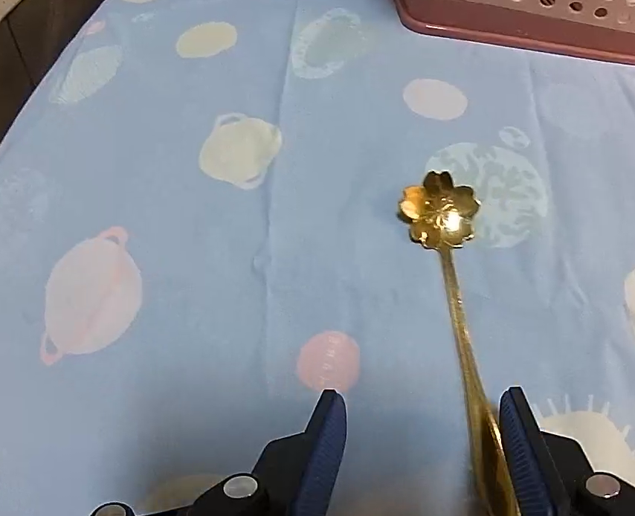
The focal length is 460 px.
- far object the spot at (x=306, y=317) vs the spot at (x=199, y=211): The spot at (x=199, y=211)
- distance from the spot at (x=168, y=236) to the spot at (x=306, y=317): 0.059m
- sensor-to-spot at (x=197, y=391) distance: 0.130m
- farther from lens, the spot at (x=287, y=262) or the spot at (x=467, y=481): The spot at (x=287, y=262)
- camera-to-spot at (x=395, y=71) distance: 0.205m
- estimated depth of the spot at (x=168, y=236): 0.158m
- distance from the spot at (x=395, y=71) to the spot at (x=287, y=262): 0.115m
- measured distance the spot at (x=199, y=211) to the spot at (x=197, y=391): 0.065m
